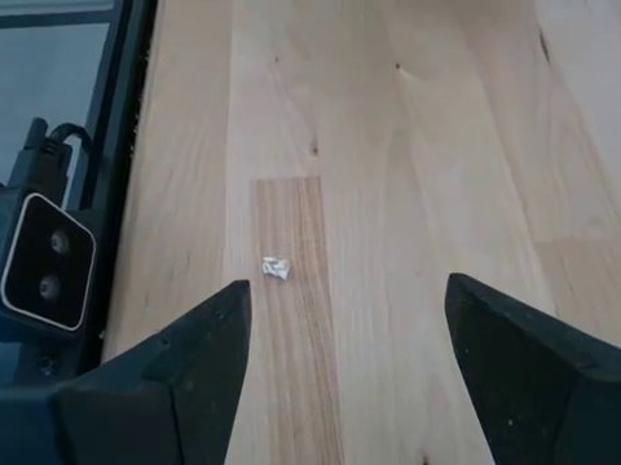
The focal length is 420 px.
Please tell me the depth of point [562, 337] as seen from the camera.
2.8 inches.
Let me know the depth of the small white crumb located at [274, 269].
7.3 inches.
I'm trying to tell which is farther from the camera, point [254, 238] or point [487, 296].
Point [254, 238].
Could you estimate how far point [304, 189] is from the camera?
8.2 inches.
